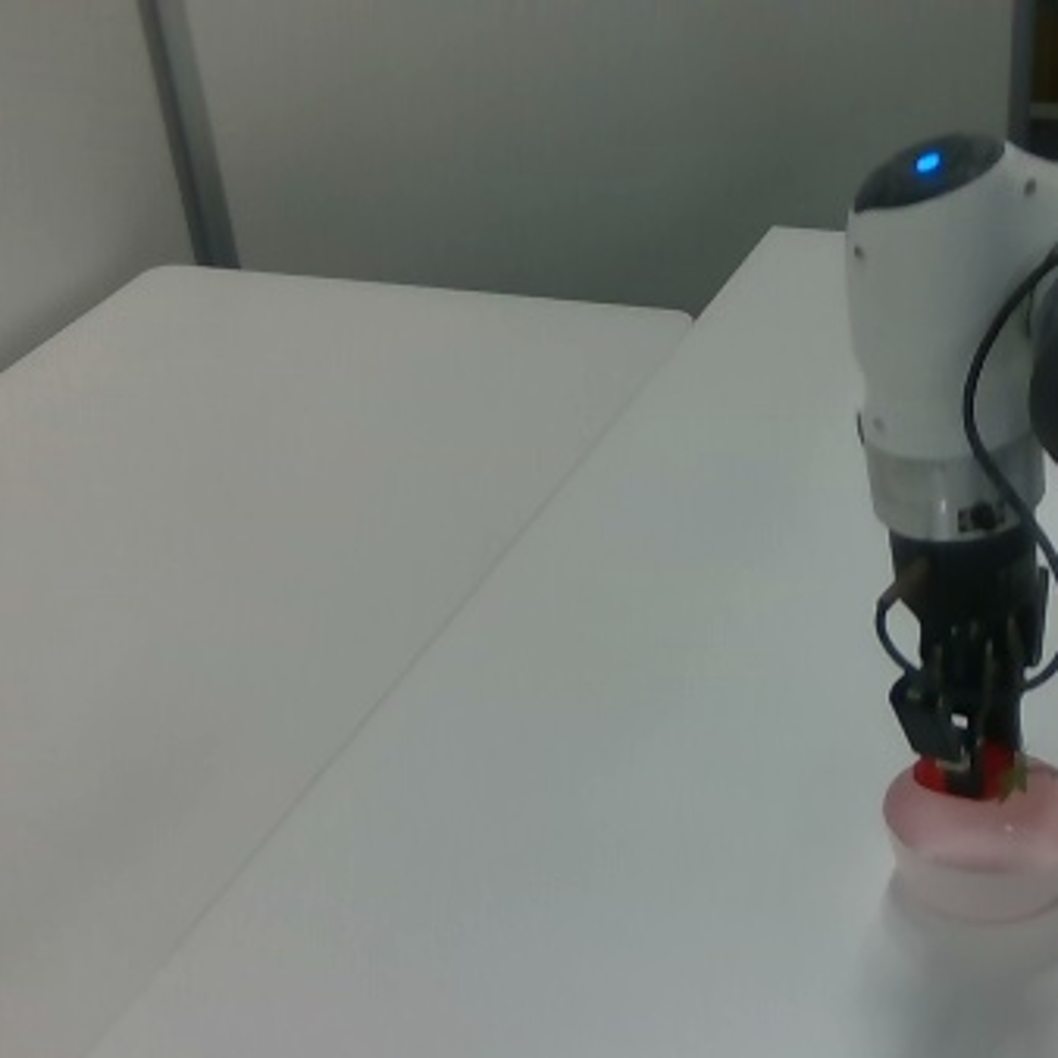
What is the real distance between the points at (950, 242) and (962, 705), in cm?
26.7
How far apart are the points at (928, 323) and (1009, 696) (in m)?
0.268
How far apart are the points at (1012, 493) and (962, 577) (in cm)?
5.2
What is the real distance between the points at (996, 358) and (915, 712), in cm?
19.3
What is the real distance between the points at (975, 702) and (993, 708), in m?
0.065
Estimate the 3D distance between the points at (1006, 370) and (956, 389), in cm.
2.6
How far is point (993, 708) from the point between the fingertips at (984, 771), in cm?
3.6
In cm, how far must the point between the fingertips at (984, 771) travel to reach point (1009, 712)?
3.7
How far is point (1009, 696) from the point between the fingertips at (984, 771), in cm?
4.6
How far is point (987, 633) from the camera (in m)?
1.007
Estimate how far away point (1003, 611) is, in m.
0.967
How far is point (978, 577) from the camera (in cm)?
95.2
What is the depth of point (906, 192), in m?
0.840
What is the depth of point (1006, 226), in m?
0.848
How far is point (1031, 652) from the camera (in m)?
1.059
